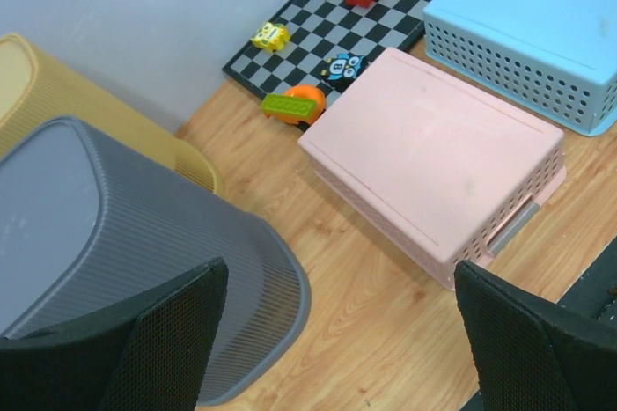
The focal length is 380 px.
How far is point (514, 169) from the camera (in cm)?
39.7
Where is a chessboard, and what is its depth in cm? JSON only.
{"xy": [333, 28], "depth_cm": 68.4}
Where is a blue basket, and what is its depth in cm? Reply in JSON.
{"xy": [569, 56], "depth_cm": 42.2}
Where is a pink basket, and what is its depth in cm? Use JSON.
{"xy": [437, 157], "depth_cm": 43.5}
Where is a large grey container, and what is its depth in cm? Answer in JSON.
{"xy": [89, 224], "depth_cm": 27.4}
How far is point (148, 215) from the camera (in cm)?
31.4
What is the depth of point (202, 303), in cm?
12.1
